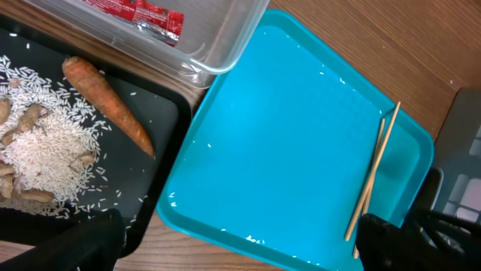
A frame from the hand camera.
<question>Looking at the picture, what's the actual width of the carrot @ (87, 80)?</question>
<answer>~22 millimetres.</answer>
<question>How far does the camera sit from the carrot @ (87, 80)?</question>
<answer>~234 millimetres.</answer>
<question>Calculate the distance from the carrot @ (87, 80) to the black tray @ (159, 105).</question>
<answer>~74 millimetres.</answer>
